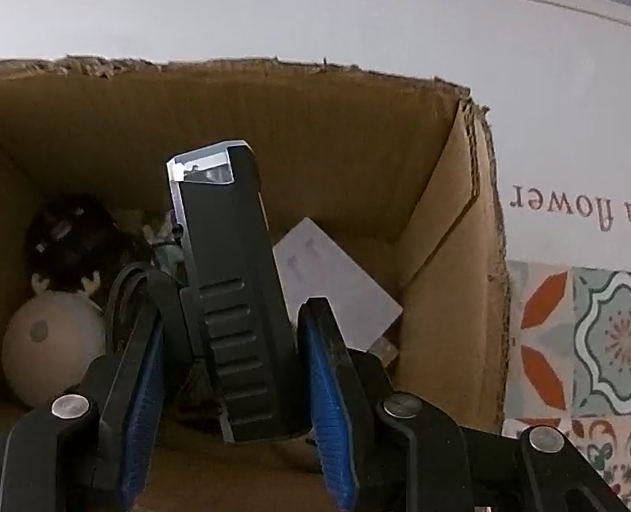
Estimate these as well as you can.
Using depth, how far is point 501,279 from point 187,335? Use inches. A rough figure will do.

Approximately 4 inches

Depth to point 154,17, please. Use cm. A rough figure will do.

Approximately 37 centimetres

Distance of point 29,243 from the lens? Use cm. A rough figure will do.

Approximately 26 centimetres

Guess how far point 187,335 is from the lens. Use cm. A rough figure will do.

Approximately 11 centimetres

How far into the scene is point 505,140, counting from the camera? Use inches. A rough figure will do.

Approximately 13 inches

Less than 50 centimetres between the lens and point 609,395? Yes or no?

Yes

